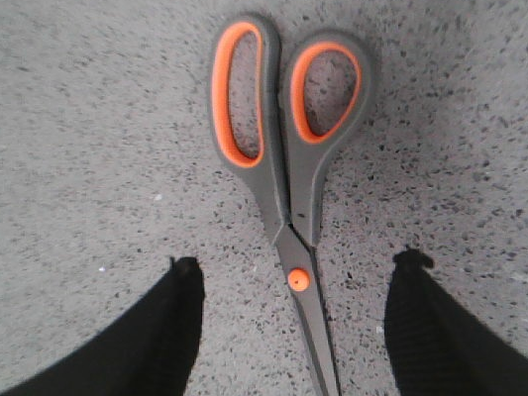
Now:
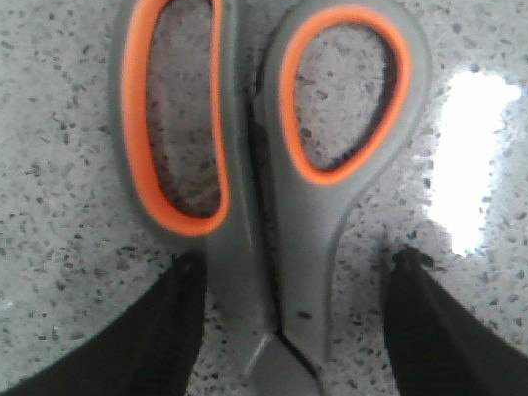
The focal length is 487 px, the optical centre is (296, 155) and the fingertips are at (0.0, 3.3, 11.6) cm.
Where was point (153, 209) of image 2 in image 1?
[226, 152]
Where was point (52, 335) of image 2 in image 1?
[180, 216]
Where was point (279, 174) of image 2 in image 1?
[289, 136]
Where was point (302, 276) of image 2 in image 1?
[302, 194]
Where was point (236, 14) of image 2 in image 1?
[270, 46]
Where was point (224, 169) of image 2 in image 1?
[261, 132]
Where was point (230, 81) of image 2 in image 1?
[265, 84]
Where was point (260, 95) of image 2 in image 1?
[281, 91]
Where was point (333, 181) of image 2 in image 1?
[318, 141]
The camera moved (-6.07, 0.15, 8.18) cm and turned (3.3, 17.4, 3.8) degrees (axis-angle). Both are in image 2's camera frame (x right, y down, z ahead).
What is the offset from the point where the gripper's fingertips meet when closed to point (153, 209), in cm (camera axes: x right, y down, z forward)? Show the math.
Same point in image 1: (226, 152)
Lens distortion: small
With the camera's turn undone = (226, 152) rotated by (-3.3, -17.4, -3.8) degrees = (64, 192)
Shift in x = 64 − 153 = -89 px
Pixels from centre = 64 − 296 = -232 px
Depth = (focal length × move right − pixels from centre × move ahead) ÷ shift = (487 × (-6.07) − (-232) × 8.18) ÷ (-89) = (-2956.09 − (-1897.76)) ÷ (-89) = -1058.33 ÷ (-89) = 11.9 cm
Right of the camera = (x − centre x) × depth ÷ focal length = (153 − 296) × 11.9 ÷ 487 = -3.5 cm
Down from the camera = (y − centre y) × depth ÷ focal length = (209 − 155) × 11.9 ÷ 487 = 1.3 cm
Offset = (right, down, depth) − fingertips = (-3.5, 1.3, 11.9) − (0.0, 3.3, 11.6) = (-3.5, -2.0, 0.3) cm
Between the fingers? maybe
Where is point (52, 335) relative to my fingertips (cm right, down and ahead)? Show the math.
Same point in image 1: (180, 216)
Lens distortion: small
With the camera's turn undone = (180, 216) rotated by (-3.3, -17.4, -3.8) degrees = (10, 269)
Shift in y = 269 − 335 = -66 px
Pixels from centre = 269 − 155 = 114 px
Depth = (focal length × move down − pixels from centre × move ahead) ÷ shift = (487 × 0.15 − 114 × 8.18) ÷ (-66) = (73.05 − 932.52) ÷ (-66) = -859.47 ÷ (-66) = 13.0 cm
Right of the camera ≈ -6.4 cm
Down from the camera ≈ 4.7 cm
Offset = (right, down, depth) − fingertips = (-6.4, 4.7, 13.0) − (0.0, 3.3, 11.6) = (-6.4, 1.4, 1.4) cm
Between the fingers? no
